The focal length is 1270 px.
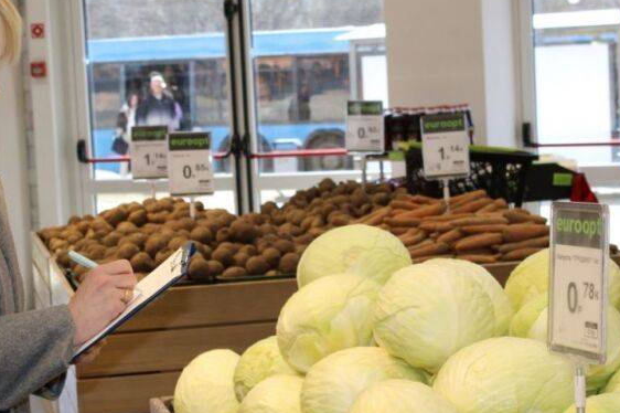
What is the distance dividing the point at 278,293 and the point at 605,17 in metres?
5.32

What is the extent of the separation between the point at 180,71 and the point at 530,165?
475 centimetres

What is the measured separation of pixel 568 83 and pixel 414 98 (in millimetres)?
1859

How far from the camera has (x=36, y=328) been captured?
1.83m

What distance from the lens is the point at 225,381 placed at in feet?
8.72

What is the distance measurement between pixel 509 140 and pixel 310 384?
6898 millimetres

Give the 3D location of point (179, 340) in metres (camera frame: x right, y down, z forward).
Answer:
(-0.46, 0.47, 4.40)

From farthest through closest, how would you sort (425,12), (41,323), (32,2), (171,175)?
(32,2)
(425,12)
(171,175)
(41,323)

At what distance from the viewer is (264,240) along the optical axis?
4.81 meters

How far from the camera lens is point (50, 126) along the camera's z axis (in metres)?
9.79

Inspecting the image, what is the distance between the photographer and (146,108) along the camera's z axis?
1004 cm

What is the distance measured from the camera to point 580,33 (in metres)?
9.13

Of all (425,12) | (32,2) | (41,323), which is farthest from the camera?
(32,2)

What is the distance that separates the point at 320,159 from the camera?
982 centimetres

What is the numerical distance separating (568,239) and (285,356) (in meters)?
0.77

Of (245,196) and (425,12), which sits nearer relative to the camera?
(425,12)

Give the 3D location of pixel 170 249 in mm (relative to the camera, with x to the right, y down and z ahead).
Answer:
(-557, 169, 5055)

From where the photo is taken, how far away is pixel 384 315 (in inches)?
89.1

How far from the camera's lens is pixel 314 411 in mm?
2193

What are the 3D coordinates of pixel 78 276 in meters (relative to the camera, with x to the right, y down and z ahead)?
(-0.94, 0.28, 5.12)

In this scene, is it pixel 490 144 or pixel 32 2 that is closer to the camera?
pixel 490 144

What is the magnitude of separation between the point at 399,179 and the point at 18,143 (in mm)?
4507

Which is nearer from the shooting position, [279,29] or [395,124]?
[395,124]
